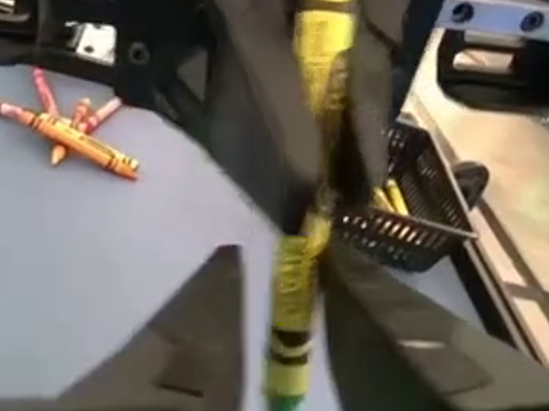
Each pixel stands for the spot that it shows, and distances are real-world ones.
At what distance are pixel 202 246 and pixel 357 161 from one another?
317mm

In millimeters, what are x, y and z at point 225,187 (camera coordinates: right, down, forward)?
(-39, -14, 469)

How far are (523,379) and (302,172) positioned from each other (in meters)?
0.04

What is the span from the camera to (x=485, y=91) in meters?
0.19

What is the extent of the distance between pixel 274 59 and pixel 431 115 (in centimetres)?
323.4

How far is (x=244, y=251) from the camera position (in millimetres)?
416

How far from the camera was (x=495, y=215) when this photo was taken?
8.318ft

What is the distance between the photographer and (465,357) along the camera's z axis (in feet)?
0.22

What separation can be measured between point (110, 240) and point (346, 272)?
0.31 m

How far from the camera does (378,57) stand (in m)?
0.11

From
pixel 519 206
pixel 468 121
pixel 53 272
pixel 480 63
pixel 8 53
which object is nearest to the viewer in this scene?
pixel 8 53

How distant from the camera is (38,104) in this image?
464mm

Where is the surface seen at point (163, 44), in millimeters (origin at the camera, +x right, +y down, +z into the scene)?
(-26, -37, 138)

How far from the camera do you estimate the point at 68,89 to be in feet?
1.64

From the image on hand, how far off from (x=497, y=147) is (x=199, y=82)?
3.23 metres

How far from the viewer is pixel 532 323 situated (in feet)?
6.62

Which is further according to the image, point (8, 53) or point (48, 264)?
point (48, 264)

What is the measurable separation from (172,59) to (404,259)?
0.34 m

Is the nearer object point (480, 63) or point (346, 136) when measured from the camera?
point (346, 136)

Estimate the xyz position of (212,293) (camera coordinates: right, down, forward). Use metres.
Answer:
(-0.009, 0.012, 0.083)

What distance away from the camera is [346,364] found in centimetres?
9.1

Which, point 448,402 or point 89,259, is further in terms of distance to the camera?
point 89,259

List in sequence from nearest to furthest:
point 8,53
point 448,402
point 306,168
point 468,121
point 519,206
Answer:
point 448,402 < point 306,168 < point 8,53 < point 519,206 < point 468,121
